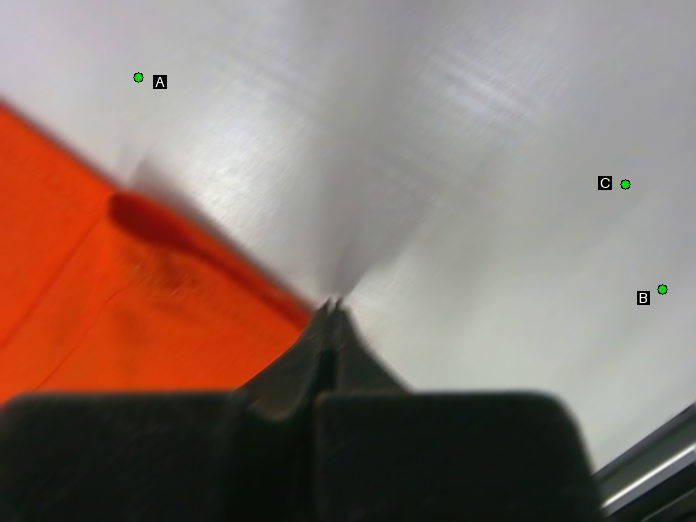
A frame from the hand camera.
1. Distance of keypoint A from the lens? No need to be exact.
approx. 12cm
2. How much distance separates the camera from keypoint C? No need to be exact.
approx. 14cm
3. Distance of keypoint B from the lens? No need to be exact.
approx. 16cm
